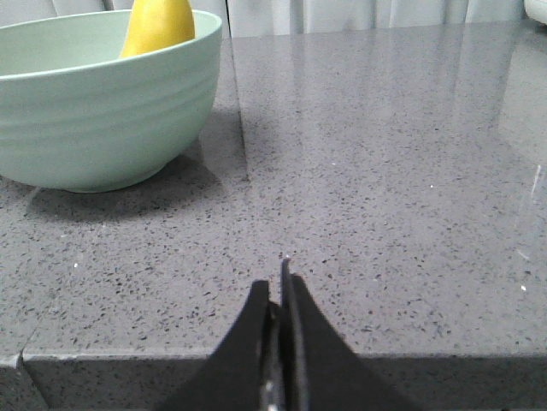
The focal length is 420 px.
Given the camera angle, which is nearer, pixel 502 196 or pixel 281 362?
pixel 281 362

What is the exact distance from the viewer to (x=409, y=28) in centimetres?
68.3

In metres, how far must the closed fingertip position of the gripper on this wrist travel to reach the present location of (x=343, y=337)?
0.073

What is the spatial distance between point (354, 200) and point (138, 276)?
135 millimetres

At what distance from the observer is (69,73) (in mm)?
205

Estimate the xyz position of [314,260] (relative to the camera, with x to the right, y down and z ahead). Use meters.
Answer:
(0.023, 0.034, 0.220)

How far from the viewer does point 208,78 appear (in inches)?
10.49

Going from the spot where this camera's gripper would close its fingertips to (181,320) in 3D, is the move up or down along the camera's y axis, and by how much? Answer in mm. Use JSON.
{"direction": "down", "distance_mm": 25}

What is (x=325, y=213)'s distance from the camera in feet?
0.837

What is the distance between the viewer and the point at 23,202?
0.293m

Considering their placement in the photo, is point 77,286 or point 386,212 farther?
point 386,212

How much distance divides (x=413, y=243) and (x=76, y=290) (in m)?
0.176

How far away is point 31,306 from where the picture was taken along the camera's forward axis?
0.678 ft

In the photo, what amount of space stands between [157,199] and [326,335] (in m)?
0.218

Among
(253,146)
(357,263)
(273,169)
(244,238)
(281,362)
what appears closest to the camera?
(281,362)

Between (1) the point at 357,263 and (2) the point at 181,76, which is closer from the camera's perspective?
(1) the point at 357,263

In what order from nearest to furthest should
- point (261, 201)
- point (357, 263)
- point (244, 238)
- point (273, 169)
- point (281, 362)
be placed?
point (281, 362)
point (357, 263)
point (244, 238)
point (261, 201)
point (273, 169)

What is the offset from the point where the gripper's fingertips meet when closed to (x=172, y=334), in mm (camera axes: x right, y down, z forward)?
(-46, 29, 69)

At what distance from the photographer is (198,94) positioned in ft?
0.867

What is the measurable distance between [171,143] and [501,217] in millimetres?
201

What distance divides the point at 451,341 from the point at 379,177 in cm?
13.5

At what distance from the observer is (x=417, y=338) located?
17.5cm

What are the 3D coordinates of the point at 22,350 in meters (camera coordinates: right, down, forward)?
(-0.107, 0.067, 0.184)

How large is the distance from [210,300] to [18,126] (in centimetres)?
13.5

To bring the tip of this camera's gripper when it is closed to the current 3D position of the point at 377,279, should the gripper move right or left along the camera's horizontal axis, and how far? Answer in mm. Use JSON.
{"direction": "right", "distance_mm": 49}

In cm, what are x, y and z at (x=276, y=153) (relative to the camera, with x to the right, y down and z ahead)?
(0.4, -3.3, 32.9)

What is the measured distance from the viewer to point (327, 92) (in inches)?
17.57
